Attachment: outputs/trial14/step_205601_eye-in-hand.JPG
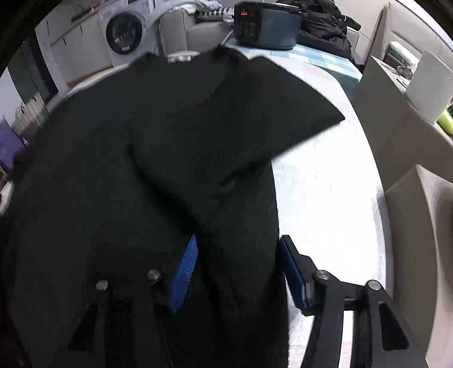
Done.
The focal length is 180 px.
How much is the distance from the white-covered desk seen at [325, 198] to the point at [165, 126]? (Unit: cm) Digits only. 16.7
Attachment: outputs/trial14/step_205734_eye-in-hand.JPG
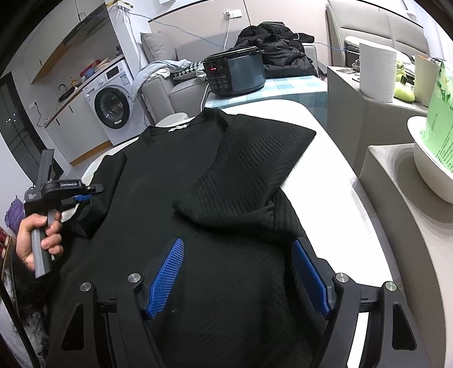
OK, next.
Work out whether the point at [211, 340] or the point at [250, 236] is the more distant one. point at [250, 236]
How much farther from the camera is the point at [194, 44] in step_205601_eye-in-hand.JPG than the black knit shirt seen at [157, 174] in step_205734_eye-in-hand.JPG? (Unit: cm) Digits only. 75.8
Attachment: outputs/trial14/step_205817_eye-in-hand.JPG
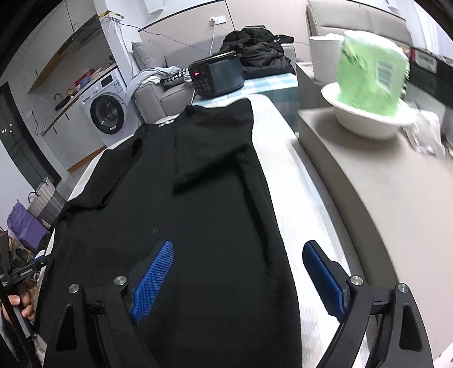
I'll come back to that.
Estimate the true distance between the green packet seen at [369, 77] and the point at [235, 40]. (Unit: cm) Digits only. 190.4
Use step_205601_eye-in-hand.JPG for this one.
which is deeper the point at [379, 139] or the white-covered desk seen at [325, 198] point at [379, 139]
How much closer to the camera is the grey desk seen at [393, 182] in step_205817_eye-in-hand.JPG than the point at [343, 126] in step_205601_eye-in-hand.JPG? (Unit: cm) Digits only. 5.6
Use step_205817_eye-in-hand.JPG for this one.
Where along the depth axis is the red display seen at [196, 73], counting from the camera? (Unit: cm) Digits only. 77.6
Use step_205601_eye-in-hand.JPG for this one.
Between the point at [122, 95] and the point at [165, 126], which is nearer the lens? point at [165, 126]
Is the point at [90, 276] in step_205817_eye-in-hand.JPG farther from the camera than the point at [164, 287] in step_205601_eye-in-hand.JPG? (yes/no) yes
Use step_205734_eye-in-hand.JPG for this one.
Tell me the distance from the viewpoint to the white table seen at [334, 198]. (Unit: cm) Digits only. 19.4
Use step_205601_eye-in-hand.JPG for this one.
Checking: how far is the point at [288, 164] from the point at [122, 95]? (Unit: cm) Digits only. 27.4
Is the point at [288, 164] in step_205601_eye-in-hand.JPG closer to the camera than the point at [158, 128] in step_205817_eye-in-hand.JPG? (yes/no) yes
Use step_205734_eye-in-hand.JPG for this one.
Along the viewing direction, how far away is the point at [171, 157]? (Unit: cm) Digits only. 33.2
